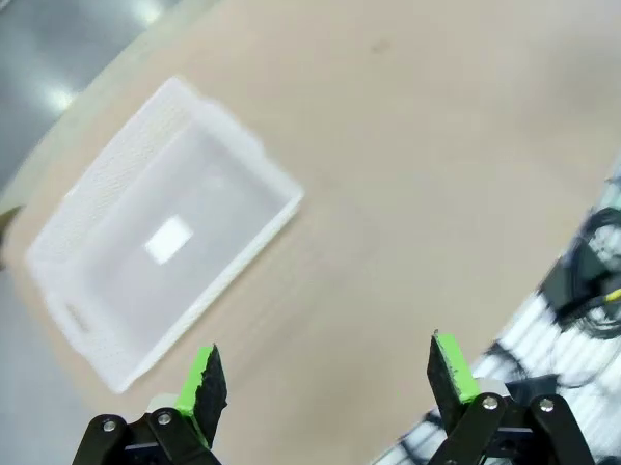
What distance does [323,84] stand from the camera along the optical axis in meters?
0.447

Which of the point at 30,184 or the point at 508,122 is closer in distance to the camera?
the point at 508,122

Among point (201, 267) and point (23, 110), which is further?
point (23, 110)

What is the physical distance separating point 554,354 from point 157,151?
2.243ft

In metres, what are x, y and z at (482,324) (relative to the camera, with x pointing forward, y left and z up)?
(0.397, -0.199, -0.106)

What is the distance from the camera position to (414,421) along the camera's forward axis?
38.7 cm

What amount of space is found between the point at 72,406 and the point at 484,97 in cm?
168.3

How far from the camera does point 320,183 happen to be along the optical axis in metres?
0.431

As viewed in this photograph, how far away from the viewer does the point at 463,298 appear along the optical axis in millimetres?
403

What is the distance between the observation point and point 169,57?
470 mm

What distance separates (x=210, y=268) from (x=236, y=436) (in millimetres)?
204

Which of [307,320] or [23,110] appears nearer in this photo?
[307,320]

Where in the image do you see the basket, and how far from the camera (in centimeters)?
[189, 204], 43.9 centimeters

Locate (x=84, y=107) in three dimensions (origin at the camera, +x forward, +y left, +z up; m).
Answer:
(1.407, 1.008, 0.559)

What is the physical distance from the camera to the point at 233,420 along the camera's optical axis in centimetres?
39.8

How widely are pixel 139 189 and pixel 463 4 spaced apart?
52.1 cm

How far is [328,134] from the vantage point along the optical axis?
43.8cm

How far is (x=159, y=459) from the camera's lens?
8.8cm
